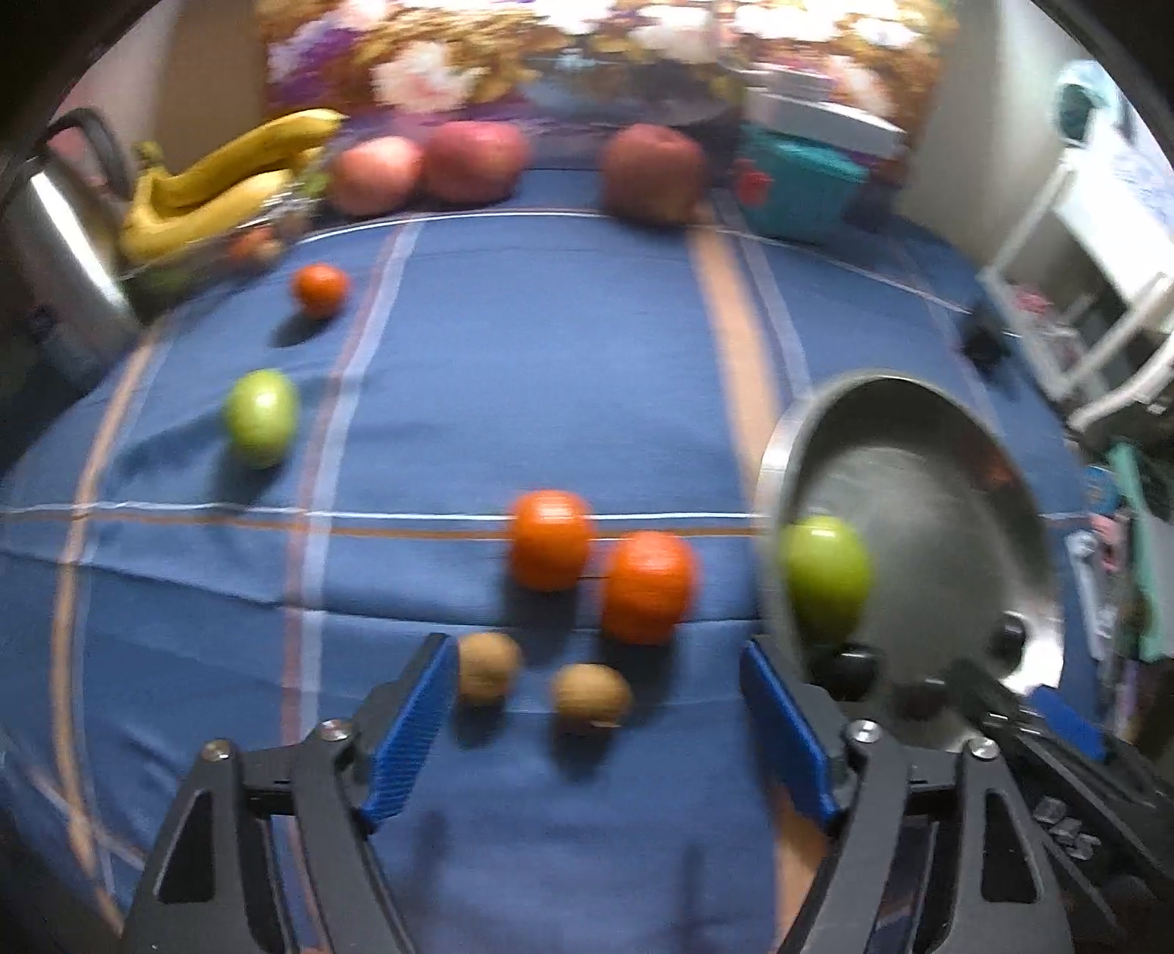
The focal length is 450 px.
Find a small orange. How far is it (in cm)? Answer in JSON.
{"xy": [552, 531], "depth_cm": 15.1}
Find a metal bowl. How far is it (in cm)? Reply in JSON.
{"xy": [882, 452], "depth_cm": 21.4}
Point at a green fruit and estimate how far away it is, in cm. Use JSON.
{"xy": [263, 402], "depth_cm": 16.1}
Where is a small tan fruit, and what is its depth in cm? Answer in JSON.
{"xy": [491, 657], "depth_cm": 14.6}
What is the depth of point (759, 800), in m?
0.149
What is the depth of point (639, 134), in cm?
21.5
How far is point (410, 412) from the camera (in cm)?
19.7
